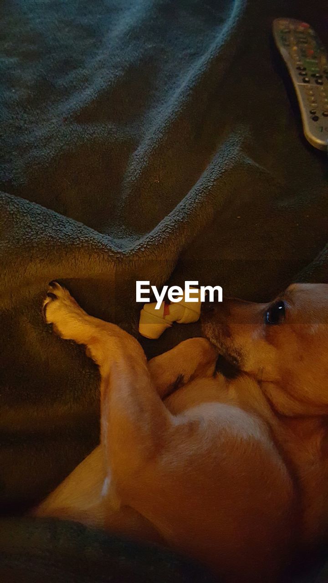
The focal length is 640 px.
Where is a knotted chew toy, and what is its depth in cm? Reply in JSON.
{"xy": [168, 314], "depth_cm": 80.0}
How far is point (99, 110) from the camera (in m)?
0.92
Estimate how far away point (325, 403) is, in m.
0.79
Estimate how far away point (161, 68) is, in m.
0.99
